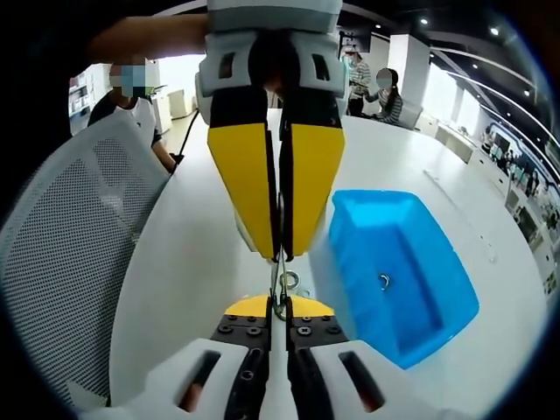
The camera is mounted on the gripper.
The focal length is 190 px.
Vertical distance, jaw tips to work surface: 2.5 centimetres.
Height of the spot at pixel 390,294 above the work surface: 0.0 centimetres.
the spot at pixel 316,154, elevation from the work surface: 12.9 centimetres.
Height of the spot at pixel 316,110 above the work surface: 14.2 centimetres.
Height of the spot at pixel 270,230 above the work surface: 11.0 centimetres.
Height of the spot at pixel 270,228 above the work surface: 11.1 centimetres.
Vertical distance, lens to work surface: 15.6 centimetres.
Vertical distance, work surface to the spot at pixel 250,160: 12.8 centimetres.
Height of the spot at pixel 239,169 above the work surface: 12.5 centimetres.
